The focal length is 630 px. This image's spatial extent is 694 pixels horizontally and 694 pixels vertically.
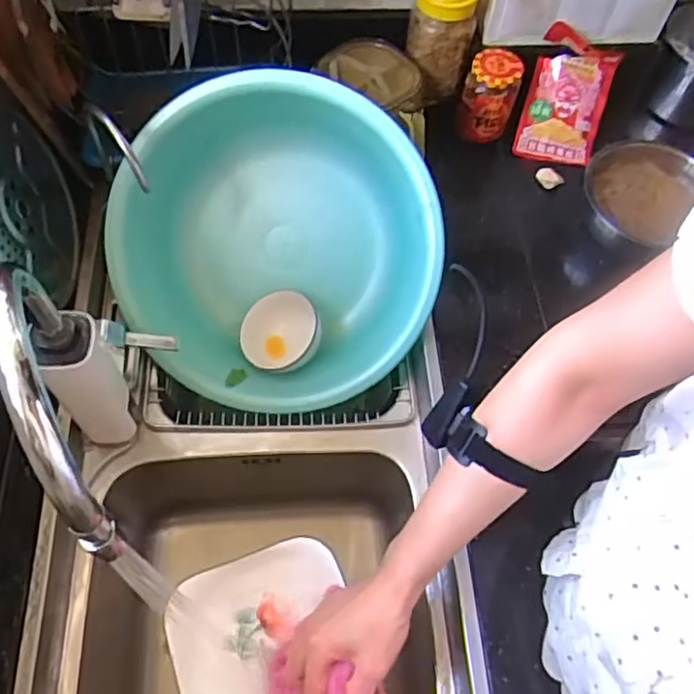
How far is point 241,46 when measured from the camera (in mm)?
856

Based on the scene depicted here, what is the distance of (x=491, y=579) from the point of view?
62.0 cm

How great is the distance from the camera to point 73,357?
1.758ft

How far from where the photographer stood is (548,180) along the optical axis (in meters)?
0.86

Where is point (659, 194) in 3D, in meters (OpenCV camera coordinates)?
(0.403, -0.197, 0.810)

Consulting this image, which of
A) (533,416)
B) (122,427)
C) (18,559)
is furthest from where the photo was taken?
(122,427)

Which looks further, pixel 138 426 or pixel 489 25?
pixel 489 25

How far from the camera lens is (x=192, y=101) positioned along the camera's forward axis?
683 mm

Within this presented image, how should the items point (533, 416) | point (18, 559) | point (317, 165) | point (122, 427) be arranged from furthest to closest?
point (317, 165), point (122, 427), point (18, 559), point (533, 416)

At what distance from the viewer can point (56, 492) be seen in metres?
0.37

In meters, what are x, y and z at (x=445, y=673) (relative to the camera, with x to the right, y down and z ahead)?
(0.100, 0.331, 0.638)

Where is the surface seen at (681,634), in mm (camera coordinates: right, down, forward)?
(195, 167, 365)

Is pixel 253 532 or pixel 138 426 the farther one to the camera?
pixel 253 532

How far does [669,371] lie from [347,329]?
0.46 metres

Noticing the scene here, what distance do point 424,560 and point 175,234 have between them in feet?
1.67

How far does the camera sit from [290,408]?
0.75m

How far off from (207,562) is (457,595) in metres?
0.34

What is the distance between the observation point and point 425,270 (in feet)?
2.36

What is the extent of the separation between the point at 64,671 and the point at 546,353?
0.54m

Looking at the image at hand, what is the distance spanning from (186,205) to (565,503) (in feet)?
1.83

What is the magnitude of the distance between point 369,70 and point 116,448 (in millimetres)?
606

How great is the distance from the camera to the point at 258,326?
83.3 cm
